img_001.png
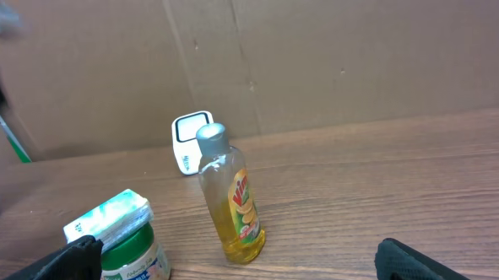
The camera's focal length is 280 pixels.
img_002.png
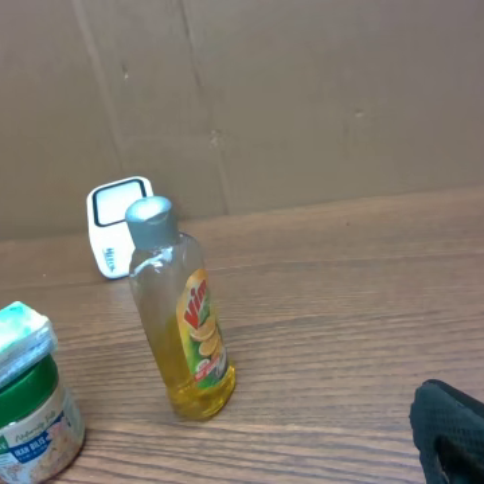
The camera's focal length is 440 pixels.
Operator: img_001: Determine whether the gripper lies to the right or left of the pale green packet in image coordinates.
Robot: right
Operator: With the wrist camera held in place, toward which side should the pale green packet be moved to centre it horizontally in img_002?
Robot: right
